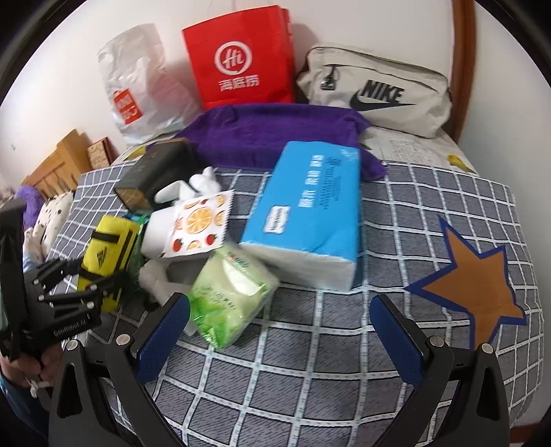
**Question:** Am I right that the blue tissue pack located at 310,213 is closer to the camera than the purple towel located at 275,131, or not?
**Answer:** Yes

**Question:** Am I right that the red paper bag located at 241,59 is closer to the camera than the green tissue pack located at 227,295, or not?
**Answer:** No

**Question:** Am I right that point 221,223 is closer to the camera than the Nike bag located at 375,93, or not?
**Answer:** Yes

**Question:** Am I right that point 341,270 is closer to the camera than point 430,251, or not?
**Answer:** Yes

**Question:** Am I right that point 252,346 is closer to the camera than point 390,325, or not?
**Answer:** No

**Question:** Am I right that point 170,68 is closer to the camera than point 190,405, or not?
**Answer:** No

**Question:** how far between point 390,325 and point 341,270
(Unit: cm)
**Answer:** 7.1 centimeters

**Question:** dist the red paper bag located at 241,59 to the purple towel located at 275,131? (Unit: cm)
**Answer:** 19.9 centimeters

